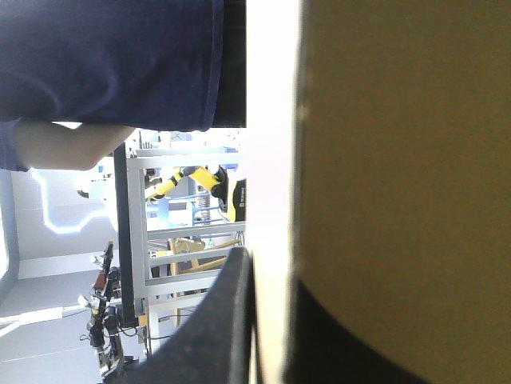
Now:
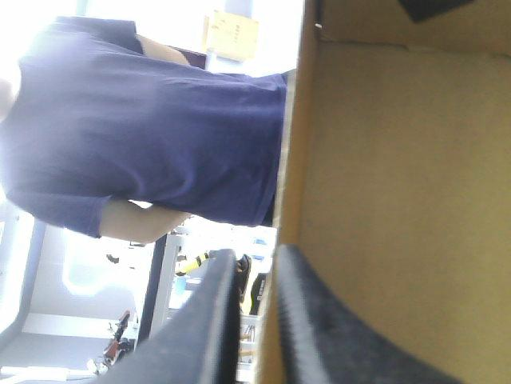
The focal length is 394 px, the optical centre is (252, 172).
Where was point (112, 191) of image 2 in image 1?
[22, 113]
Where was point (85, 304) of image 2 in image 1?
[73, 242]
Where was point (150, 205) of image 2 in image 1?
[79, 124]
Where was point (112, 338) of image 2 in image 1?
[101, 269]
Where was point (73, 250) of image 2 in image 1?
[45, 193]
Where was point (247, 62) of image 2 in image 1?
out of view
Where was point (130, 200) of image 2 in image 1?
[54, 122]
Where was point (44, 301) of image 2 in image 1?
[31, 246]
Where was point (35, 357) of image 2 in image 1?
[36, 299]
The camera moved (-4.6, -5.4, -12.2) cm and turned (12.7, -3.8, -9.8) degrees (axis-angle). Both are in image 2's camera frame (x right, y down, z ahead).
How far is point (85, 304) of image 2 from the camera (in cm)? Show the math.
Same point in image 1: (73, 242)
Lens distortion: small
Corrected for the turn = (73, 242) rotated by (-12.7, 3.8, 9.8) degrees = (77, 302)
Parallax in x = 77 − 85 = -8 px, too small to triangulate
Depth ≈ 501.6 cm
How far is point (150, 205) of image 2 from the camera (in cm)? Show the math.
Same point in image 1: (79, 124)
Lens distortion: small
Corrected for the turn = (79, 124) rotated by (-12.7, 3.8, 9.8) degrees = (114, 186)
Parallax in x = 114 − 150 = -36 px
Pixels from centre = 114 − 252 = -138 px
Depth = (focal length × move right − pixels from centre × move ahead) / parallax = (394 × (-4.6) − (-138) × (-12.2)) / (-36) = (-1812.4 − 1683.6) / (-36) = -3496 / (-36) = 97.1 cm
